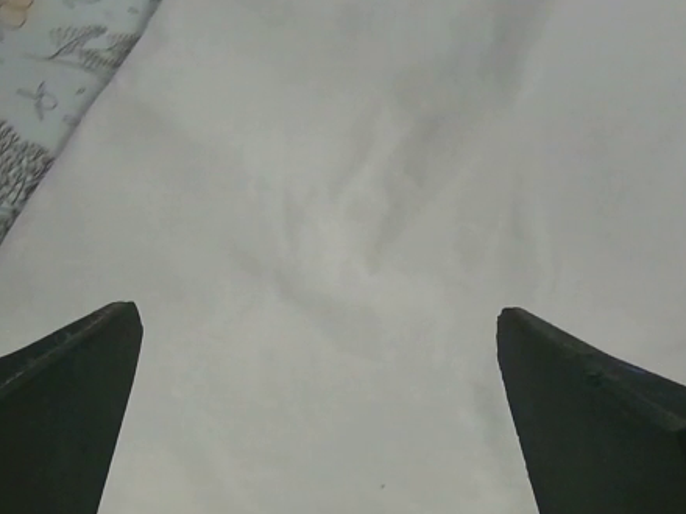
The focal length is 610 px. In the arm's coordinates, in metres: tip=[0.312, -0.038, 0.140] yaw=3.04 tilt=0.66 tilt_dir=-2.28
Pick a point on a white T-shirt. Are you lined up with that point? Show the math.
White T-shirt: pixel (456, 94)
Where the gripper would land if lowered vertically: (202, 199)
Offset right in the image ≈ 0.118 m
Offset up in the image ≈ 0.039 m
Image right, in the arm's axes = (cos(yaw), sin(yaw)) = (cos(3.04), sin(3.04)) = (-0.995, 0.101)
Image up, in the arm's axes = (-sin(yaw), cos(yaw)) = (-0.101, -0.995)
Move = offset right · image right + offset up · image up = 0.118 · (-0.995, 0.101) + 0.039 · (-0.101, -0.995) = (-0.121, -0.027) m
New position = tip + move = (0.312, -0.038) + (-0.121, -0.027) = (0.191, -0.065) m
Length of the move = √((-0.121)² + (-0.027)²) = 0.124 m
Lined up (within 0.02 m)? 0.124 ≥ 0.02, so no
